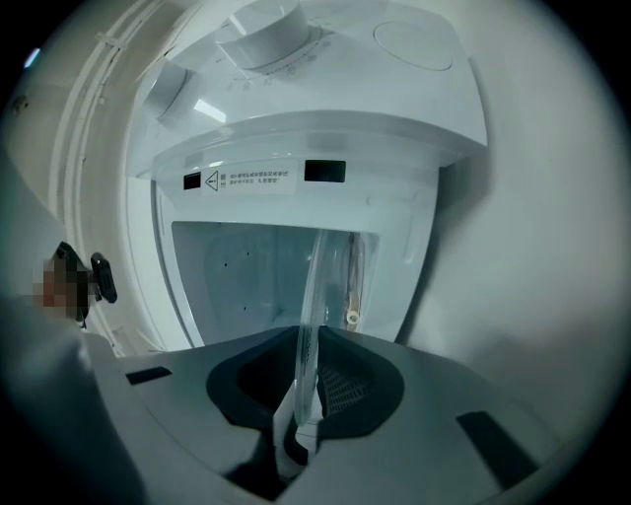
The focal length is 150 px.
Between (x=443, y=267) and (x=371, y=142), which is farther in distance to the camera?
(x=443, y=267)

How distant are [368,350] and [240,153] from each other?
0.138 metres

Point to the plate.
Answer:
(315, 306)

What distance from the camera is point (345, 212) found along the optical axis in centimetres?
7.9

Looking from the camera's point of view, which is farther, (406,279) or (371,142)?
(406,279)

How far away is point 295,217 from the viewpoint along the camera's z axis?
84 millimetres

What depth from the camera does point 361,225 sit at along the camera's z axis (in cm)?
8.0

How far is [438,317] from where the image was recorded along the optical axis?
8.4 cm

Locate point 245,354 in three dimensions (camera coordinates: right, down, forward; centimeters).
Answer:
(-3.6, 5.2, 6.2)

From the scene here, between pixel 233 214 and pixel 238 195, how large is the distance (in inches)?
0.51

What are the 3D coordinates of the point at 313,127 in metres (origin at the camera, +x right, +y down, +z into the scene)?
(-0.002, -0.067, 0.067)

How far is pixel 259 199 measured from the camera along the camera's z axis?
85 millimetres

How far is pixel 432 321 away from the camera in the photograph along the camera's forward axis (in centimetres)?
9.0

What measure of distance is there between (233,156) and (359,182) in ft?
0.263

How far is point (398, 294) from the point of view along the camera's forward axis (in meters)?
0.091

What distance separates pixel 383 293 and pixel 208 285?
0.196m

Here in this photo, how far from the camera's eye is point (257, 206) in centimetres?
8.6
